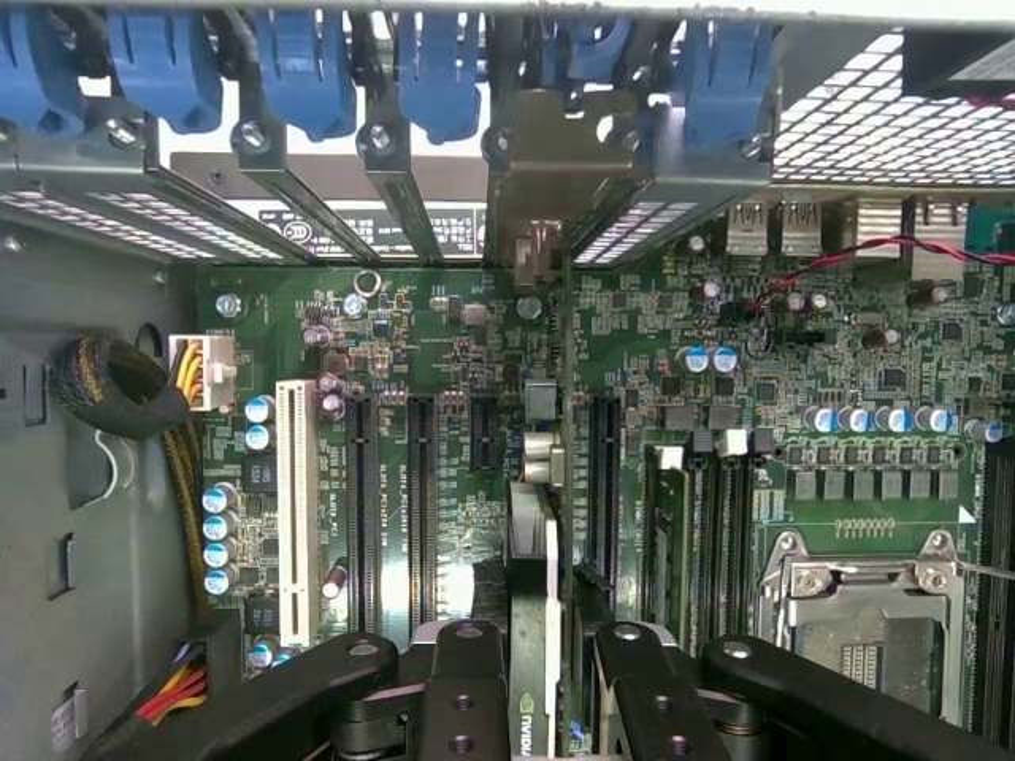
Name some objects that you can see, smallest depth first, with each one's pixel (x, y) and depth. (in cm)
- blue plastic clip: [164, 62]; 8.5 cm
- blue plastic clip: [40, 92]; 8.7 cm
- blue plastic clip: [308, 83]; 8.7 cm
- blue plastic clip: [723, 80]; 8.8 cm
- blue plastic clip: [438, 92]; 9.0 cm
- blue plastic clip: [592, 61]; 9.2 cm
- blue plastic clip: [549, 76]; 9.8 cm
- black sleeved cable: [107, 382]; 14.6 cm
- red and black wire: [838, 257]; 17.0 cm
- green motherboard: [714, 424]; 21.1 cm

